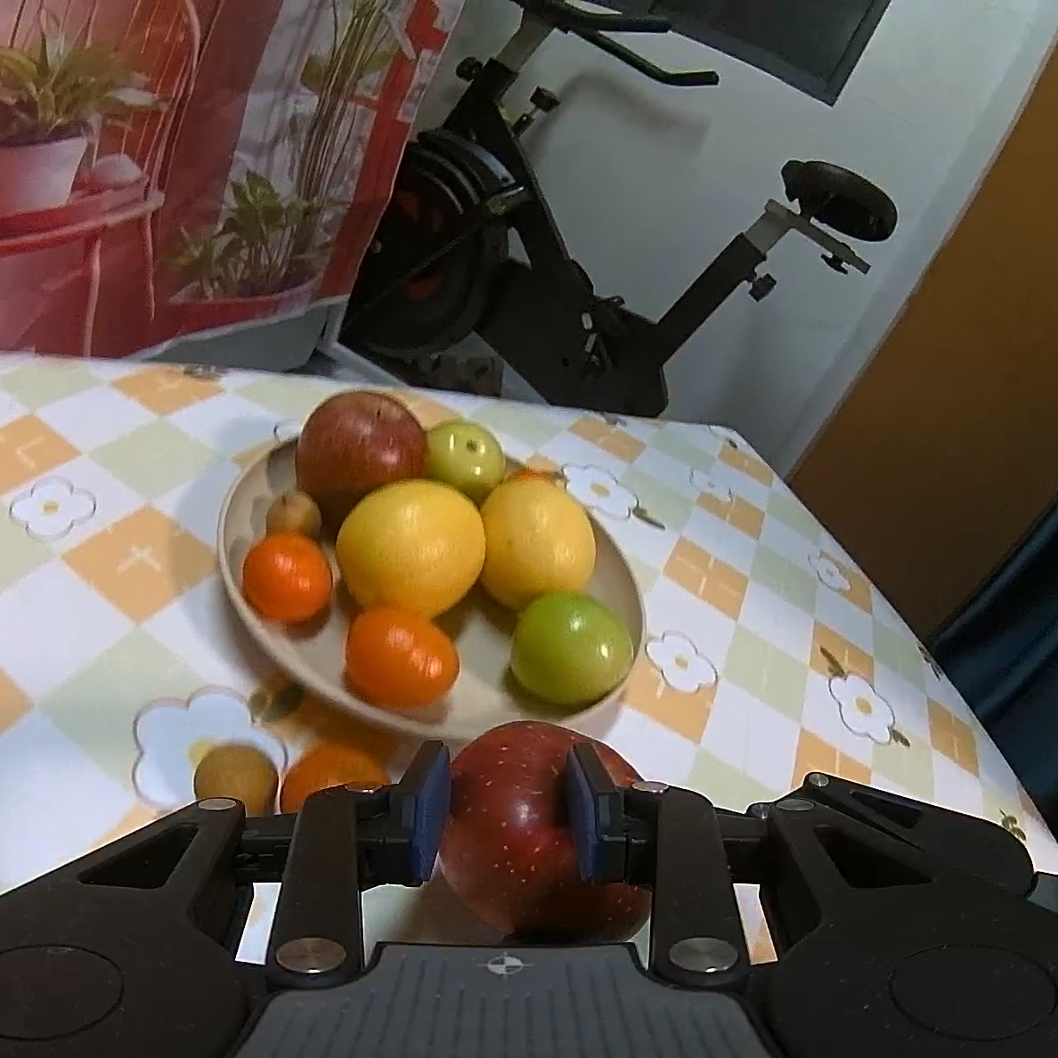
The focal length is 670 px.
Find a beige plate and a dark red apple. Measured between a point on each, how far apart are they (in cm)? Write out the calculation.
Beige plate: pixel (483, 701), depth: about 27.4 cm
Dark red apple: pixel (359, 443), depth: about 28.1 cm
Gap across the image: about 12.3 cm
Depth gap = 28.1 - 27.4 = 0.7 cm
Total distance = sqrt(gap across the image^2 + depth gap^2) = sqrt(12.3^2 + 0.7^2) = 12.3 cm
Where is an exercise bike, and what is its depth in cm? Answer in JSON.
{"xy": [438, 279], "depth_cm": 122.3}
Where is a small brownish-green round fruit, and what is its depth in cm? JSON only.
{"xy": [235, 769], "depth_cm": 19.1}
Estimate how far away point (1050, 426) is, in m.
0.61
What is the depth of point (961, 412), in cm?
67.6
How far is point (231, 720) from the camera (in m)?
0.23
